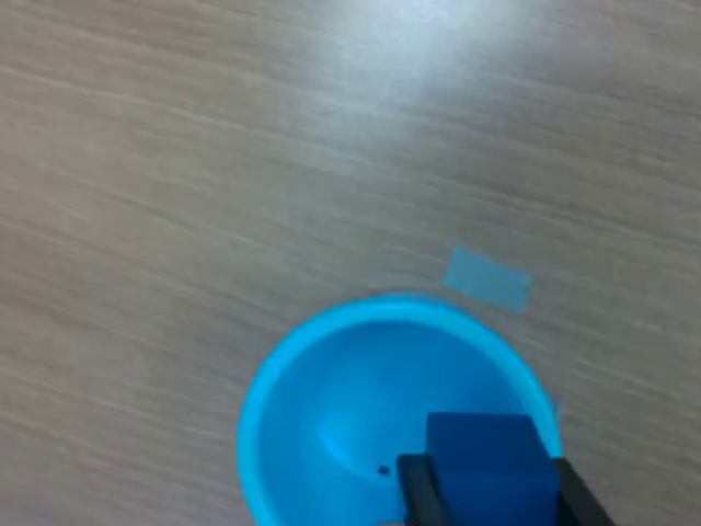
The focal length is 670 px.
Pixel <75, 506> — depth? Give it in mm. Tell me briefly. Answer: Pixel <75, 506> sits about 310 millimetres away.
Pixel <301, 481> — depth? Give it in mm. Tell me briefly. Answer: Pixel <301, 481> sits about 249 millimetres away.
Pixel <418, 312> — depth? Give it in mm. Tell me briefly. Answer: Pixel <418, 312> sits about 201 millimetres away.
